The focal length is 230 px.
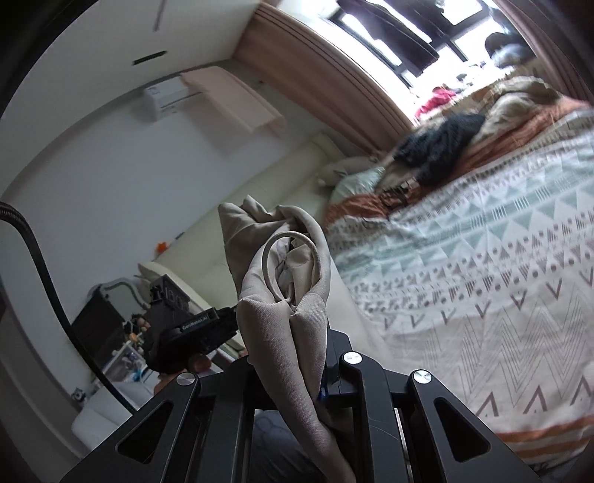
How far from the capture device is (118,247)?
3.357ft

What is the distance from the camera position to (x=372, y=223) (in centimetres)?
107.9

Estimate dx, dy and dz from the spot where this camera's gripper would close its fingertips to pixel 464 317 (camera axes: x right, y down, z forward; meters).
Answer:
(0.310, 0.080, 0.211)

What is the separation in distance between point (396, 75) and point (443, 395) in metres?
2.778

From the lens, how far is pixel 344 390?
0.067m

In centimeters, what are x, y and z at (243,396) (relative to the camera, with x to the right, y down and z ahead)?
(-1.8, 4.4, 6.0)

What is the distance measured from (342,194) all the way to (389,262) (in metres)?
0.765

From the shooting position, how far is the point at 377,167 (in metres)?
1.334

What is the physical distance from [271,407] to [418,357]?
1.316ft

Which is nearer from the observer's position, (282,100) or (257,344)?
(257,344)

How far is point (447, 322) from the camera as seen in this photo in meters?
0.366

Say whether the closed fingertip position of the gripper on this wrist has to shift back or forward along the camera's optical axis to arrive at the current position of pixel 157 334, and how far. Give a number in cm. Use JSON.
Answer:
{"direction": "forward", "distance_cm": 10.4}

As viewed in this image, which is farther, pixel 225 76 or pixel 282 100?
pixel 282 100

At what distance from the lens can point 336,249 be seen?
1200mm

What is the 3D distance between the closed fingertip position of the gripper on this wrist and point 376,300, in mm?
544

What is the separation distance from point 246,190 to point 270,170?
274 millimetres

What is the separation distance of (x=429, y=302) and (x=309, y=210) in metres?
1.176

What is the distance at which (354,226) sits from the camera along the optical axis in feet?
3.782

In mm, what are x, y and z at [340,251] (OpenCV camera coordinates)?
(209, -23, 1159)

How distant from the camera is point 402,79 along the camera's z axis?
5.625ft

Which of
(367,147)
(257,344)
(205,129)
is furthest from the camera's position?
(367,147)

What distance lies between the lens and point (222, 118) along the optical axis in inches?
61.35

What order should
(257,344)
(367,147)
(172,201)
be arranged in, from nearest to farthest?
(257,344) < (172,201) < (367,147)

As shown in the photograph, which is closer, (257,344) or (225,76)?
(257,344)

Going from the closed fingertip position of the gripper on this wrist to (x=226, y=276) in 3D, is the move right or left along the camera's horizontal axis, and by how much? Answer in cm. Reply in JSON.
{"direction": "left", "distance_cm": 38.7}

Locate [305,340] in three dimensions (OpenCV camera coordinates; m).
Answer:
(0.002, 0.028, 0.074)

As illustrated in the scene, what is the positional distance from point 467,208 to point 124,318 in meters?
1.616
